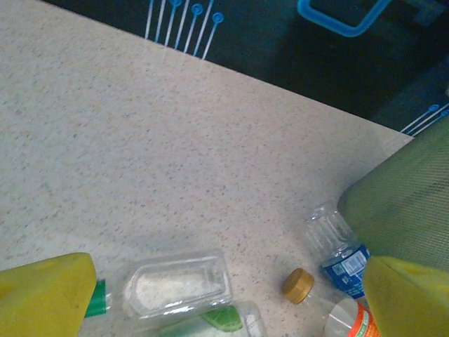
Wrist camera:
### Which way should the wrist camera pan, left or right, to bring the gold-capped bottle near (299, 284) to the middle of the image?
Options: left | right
right

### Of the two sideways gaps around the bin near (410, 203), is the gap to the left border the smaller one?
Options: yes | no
no

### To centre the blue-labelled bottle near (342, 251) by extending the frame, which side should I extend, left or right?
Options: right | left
right

